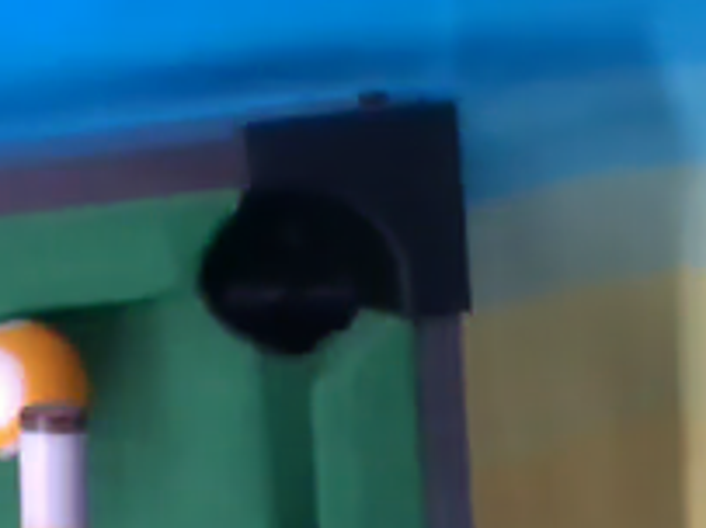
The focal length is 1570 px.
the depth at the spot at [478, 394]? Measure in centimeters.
I'd estimate 37.3 cm.

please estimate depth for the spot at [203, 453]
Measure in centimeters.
Depth: 30.9 cm.

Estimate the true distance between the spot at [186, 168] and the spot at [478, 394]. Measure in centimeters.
They're about 11.6 cm apart.

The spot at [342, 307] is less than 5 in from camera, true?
nope

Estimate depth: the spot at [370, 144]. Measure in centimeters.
Around 28.7 cm.

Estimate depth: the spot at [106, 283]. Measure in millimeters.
286 mm or so.

